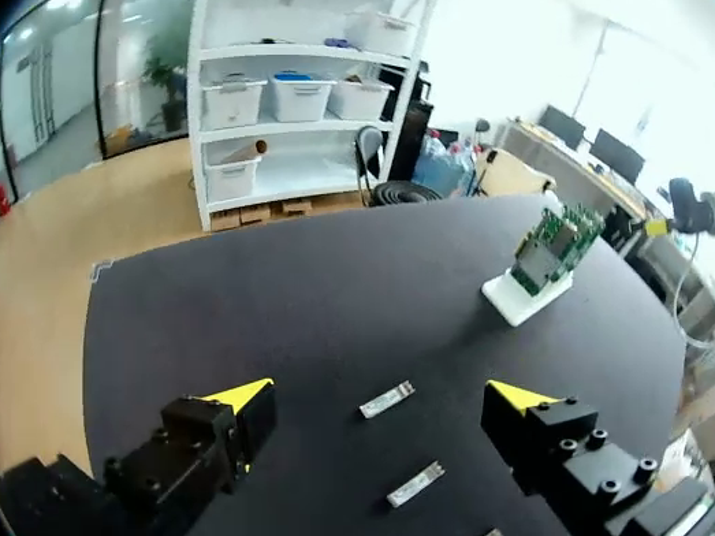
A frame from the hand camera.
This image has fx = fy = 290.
The extra depth of point 458,164 over point 213,358 is 1592 millimeters.
The nearer to the camera, of point 347,360 and point 555,71, is point 347,360.
Point 390,265 is at a depth of 397 millimeters.
Point 345,309 appears at a camera distance of 329 millimeters.
Seen from the camera, point 331,350 lies at a depth of 287 millimeters.
A string stretched from point 390,265 to point 555,71 would measure 3675 millimeters.
